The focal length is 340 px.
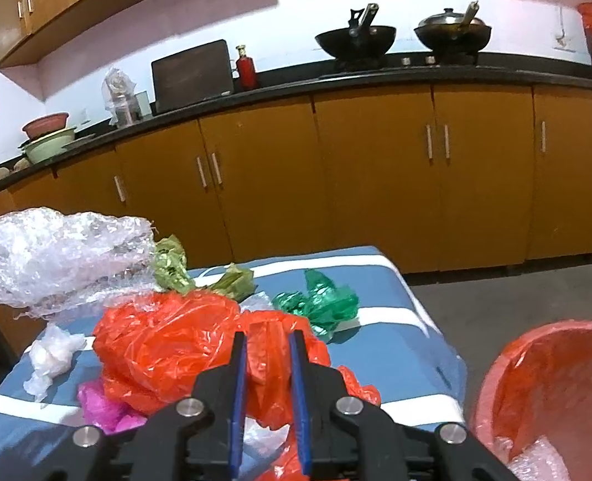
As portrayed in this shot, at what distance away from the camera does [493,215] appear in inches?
41.18

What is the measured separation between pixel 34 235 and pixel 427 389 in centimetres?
33.0

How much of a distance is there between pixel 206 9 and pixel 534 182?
1608mm

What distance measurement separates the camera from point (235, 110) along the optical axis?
3.354 feet

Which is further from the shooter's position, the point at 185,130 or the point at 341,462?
the point at 185,130

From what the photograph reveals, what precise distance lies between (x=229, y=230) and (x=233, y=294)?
0.805 meters

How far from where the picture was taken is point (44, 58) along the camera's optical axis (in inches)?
59.23

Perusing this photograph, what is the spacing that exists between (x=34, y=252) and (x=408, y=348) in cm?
32.5

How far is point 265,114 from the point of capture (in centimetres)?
101.9

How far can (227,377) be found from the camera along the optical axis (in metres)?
0.089

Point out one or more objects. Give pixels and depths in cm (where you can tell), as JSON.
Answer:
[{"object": "crumpled orange plastic bag", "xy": [171, 335], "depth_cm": 12.7}, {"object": "crumpled green plastic bag", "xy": [317, 305], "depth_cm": 34.7}, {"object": "small clear plastic wad", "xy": [52, 357]}]

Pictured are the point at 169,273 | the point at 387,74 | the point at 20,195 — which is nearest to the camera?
the point at 169,273

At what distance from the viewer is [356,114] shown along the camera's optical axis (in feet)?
3.222

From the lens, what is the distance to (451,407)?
0.238 metres

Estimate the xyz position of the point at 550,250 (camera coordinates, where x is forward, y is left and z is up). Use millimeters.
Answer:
(1058, -1000, -23)

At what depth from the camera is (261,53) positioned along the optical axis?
1425 mm

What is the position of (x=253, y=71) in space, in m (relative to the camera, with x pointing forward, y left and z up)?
(1.410, 0.180, 0.774)

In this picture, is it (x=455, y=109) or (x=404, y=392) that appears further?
(x=455, y=109)
